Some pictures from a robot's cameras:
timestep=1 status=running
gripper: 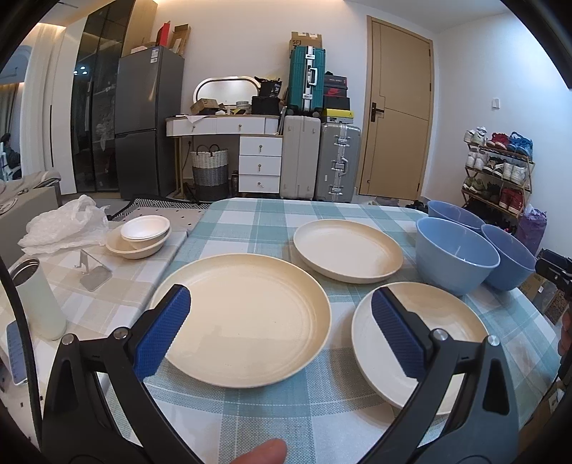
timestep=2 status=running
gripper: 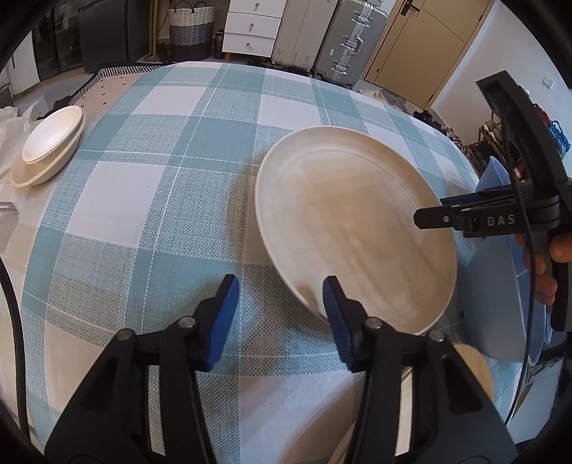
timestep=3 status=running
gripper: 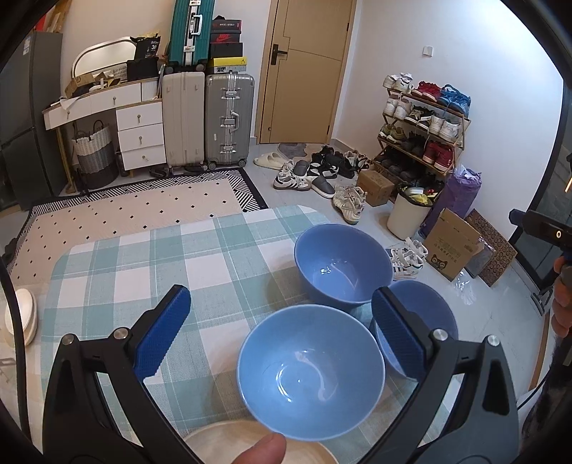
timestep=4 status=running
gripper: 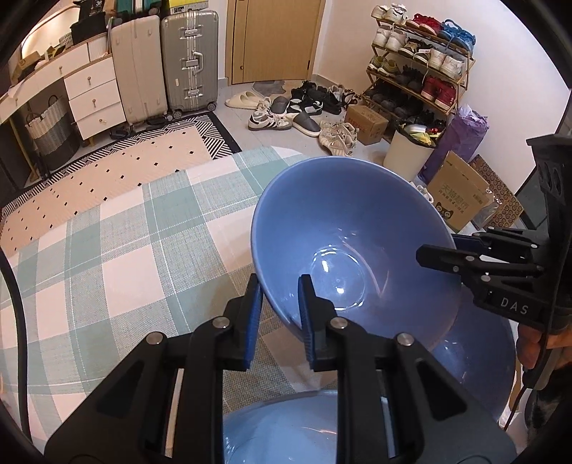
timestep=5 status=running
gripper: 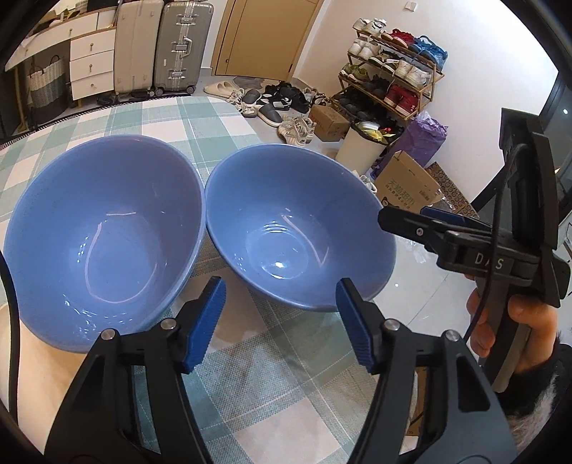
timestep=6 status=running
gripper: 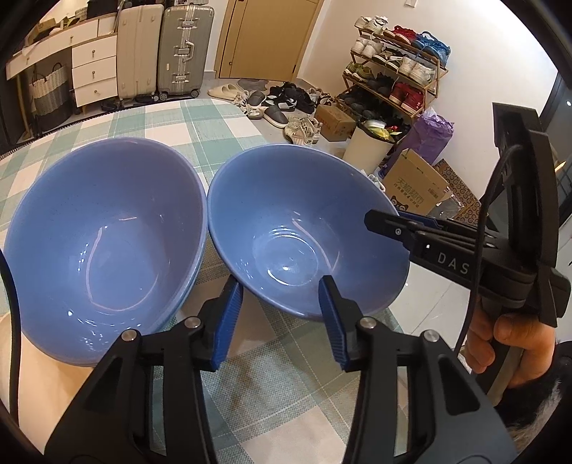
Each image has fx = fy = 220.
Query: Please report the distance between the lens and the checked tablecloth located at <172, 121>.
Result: 33.3 centimetres
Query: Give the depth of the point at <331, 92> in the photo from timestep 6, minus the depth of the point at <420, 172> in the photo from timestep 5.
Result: 90.1 centimetres
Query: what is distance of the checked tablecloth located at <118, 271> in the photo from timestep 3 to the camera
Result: 33.6 centimetres
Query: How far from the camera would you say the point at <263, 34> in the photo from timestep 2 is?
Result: 102.5 centimetres
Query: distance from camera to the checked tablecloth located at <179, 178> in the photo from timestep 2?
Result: 15.9 centimetres
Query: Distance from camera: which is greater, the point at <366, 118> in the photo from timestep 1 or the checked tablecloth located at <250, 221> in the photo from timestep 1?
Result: the point at <366, 118> in the photo from timestep 1
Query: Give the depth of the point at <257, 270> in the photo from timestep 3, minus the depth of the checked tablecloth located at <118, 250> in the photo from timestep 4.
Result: 18.5 centimetres
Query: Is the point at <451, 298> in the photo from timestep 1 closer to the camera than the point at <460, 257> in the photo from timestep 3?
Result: yes
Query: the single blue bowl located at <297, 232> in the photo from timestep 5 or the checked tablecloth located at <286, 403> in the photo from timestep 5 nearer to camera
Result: the checked tablecloth
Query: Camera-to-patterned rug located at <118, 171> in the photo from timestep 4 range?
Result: 89.5 centimetres
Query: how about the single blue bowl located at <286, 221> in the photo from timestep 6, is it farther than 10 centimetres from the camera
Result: yes
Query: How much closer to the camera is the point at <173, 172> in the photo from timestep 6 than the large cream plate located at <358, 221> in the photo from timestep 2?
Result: 3.2 centimetres
